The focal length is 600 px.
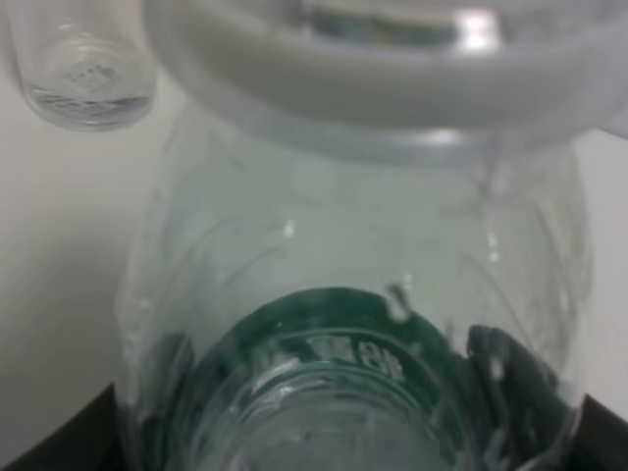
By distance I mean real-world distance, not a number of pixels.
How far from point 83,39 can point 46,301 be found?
0.095 m

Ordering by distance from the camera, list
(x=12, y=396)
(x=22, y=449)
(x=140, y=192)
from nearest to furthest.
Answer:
1. (x=22, y=449)
2. (x=12, y=396)
3. (x=140, y=192)

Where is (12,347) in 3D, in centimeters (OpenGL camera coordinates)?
(-8.0, -3.0, -15.9)

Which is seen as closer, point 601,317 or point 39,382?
point 39,382

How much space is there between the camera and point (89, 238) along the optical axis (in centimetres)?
18.9

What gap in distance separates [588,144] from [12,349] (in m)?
0.290

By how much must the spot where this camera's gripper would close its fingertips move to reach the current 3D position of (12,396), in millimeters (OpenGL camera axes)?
(-78, -11, -30)

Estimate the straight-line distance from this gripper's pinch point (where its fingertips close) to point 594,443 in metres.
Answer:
0.049

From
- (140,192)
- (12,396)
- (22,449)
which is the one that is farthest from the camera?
(140,192)

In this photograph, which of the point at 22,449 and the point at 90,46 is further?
the point at 90,46

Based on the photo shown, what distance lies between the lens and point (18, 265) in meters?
0.176

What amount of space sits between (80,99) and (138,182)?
0.133ft

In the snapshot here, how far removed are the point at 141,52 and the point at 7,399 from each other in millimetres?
131

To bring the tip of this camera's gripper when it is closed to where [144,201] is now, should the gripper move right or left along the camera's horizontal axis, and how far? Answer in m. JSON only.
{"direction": "left", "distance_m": 0.061}

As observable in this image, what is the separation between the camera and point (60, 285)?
0.576 ft

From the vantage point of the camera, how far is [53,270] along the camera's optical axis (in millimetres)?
178

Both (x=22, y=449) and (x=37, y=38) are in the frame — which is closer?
(x=22, y=449)

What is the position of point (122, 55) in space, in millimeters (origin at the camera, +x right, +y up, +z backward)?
(-70, 65, -218)

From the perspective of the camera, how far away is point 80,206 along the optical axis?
7.74 inches

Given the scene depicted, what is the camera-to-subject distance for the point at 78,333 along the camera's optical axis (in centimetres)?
16.7

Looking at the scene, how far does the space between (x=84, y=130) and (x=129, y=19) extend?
1.69 inches

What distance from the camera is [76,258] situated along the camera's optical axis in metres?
0.183

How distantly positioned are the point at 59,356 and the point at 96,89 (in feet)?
0.349

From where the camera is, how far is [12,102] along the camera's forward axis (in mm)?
219

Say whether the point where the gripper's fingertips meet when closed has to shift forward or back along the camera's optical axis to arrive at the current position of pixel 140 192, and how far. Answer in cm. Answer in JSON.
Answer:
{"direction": "forward", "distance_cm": 8.8}

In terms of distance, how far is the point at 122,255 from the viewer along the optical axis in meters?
0.189

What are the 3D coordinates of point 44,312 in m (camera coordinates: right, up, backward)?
(-0.076, -0.022, -0.168)
